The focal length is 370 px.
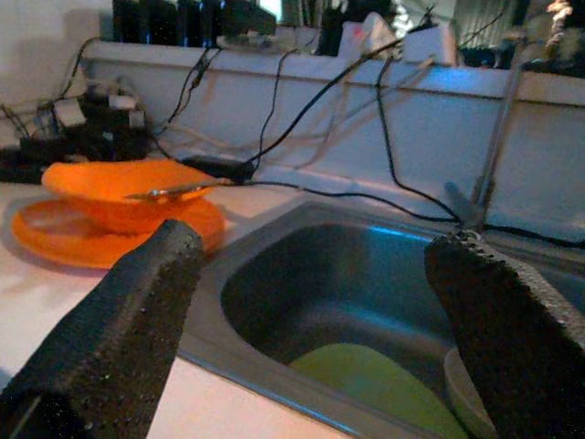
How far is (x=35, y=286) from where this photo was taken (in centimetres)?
31.3

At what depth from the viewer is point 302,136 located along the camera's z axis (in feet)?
2.17

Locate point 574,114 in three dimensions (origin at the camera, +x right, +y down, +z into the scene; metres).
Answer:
(0.374, -0.132, 0.487)

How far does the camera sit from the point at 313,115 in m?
0.64

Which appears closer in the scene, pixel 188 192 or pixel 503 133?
pixel 188 192

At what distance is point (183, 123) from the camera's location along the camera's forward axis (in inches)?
30.66

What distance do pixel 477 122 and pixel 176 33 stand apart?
643 millimetres

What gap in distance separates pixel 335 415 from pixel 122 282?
0.19 meters

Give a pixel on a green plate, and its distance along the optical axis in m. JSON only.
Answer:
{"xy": [371, 382], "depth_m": 0.474}

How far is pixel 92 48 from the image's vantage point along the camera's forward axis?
0.83 metres

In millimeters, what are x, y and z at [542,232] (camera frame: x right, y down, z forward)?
(374, 27, 549)

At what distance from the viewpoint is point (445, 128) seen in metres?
0.55

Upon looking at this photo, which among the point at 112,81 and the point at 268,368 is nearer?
the point at 268,368

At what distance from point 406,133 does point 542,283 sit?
544 millimetres

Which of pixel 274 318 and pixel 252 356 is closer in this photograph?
pixel 252 356

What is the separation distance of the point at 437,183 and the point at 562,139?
17.1 centimetres

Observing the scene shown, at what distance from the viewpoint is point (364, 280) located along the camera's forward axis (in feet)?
1.87

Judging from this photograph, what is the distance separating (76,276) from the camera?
0.33m
